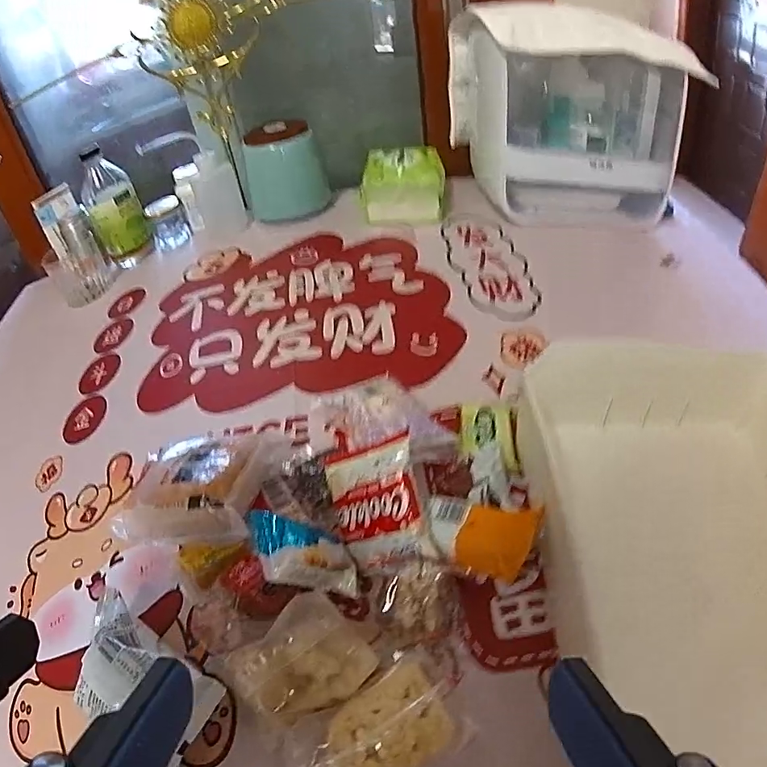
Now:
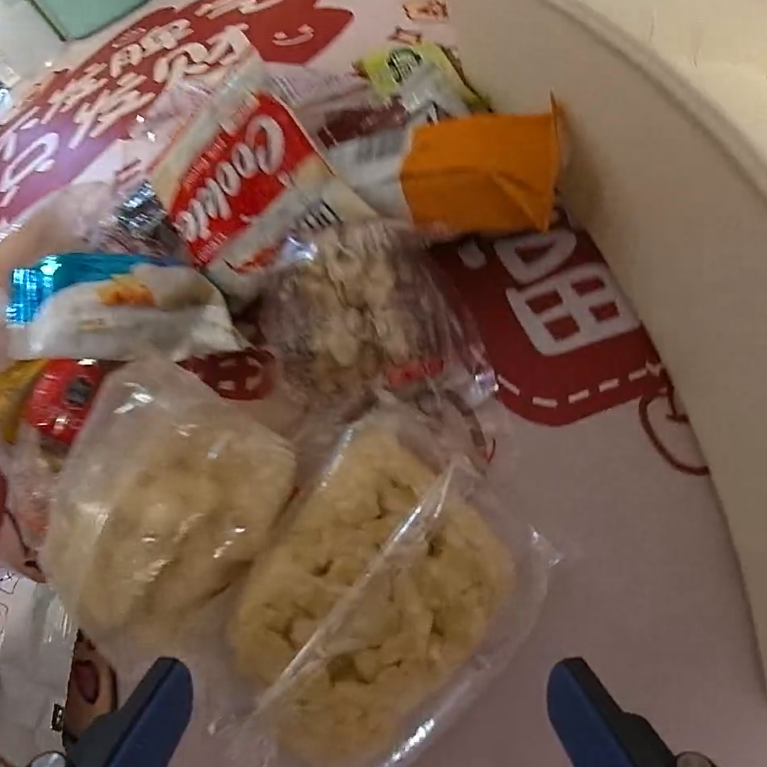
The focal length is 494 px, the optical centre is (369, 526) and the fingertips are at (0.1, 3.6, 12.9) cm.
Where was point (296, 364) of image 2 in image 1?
[383, 618]
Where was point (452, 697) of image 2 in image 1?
out of view
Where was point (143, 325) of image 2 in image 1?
[319, 575]
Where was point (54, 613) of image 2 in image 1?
[212, 694]
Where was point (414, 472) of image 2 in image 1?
[423, 682]
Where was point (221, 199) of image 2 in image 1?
[367, 516]
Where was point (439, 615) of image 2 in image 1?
[418, 740]
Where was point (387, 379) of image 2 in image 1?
[422, 637]
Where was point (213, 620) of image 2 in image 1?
[317, 721]
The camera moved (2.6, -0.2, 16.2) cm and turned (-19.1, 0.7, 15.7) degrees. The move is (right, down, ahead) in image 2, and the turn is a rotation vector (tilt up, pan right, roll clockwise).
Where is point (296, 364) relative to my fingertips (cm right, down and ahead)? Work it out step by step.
In image 1: (383, 618)
Lens distortion: small
Without the rotation = (383, 618) rotated by (19.1, -0.7, -15.7) degrees = (379, 447)
Parallax in x = 379 - 296 = 83 px
Pixels from centre = 379 - 369 = 10 px
Depth = (focal length * move right - pixels from centre * move ahead) / parallax = (494 * 2.6 - 10 * 16.2) / 83 = (1284.4 - 162) / 83 = 1122.4 / 83 = 13.5 cm
Right of the camera ≈ -2.1 cm
Down from the camera ≈ -4.6 cm
Offset = (right, down, depth) - fingertips = (-2.1, -4.6, 13.5) - (0.1, 3.6, 12.9) = (-2.2, -8.2, 0.6) cm
Between the fingers? no
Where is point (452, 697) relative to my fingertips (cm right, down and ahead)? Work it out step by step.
In image 1: out of view, so can't triangulate
Estimated depth ≈ 13.4 cm
Right of the camera ≈ 2.4 cm
Down from the camera ≈ 4.9 cm
Offset = (right, down, depth) - fingertips = (2.4, 4.9, 13.4) - (0.1, 3.6, 12.9) = (2.3, 1.3, 0.5) cm
Between the fingers? maybe
